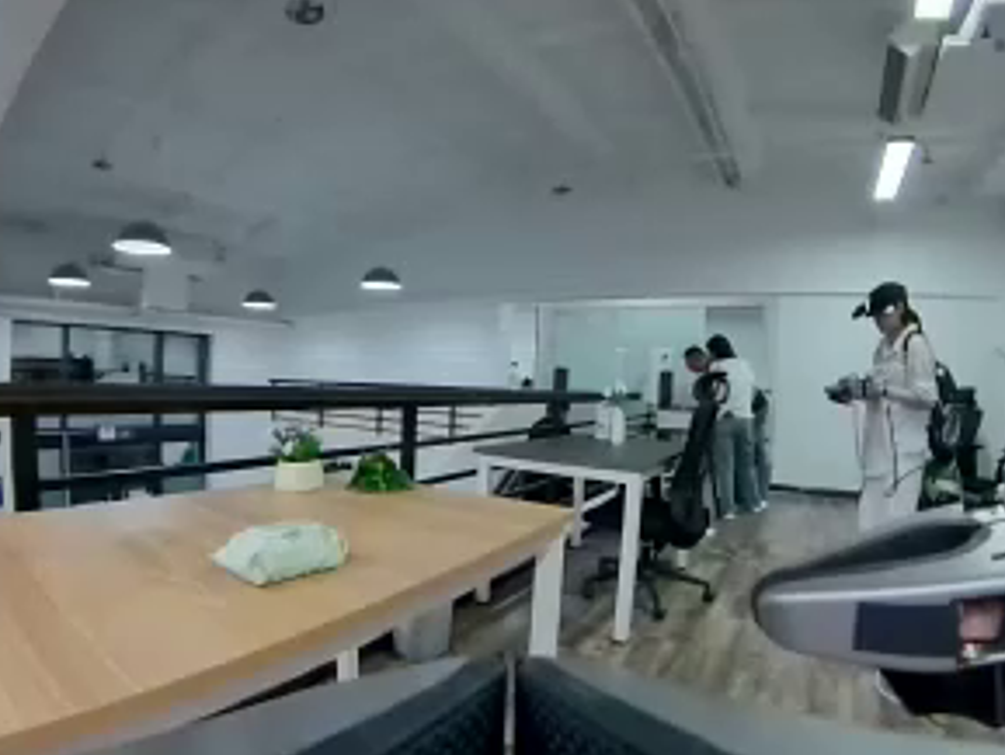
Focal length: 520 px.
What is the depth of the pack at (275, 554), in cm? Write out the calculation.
Physical span ~ 19.9 cm
Endpoints: (213, 554), (346, 554)
Span in pixels = 346 - 213 = 133 px
Distance = focal length * physical span / span in pixels = 520 * 19.9 / 133 = 77.8 cm
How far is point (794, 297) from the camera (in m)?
5.16
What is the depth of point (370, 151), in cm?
480.1
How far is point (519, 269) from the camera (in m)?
5.91
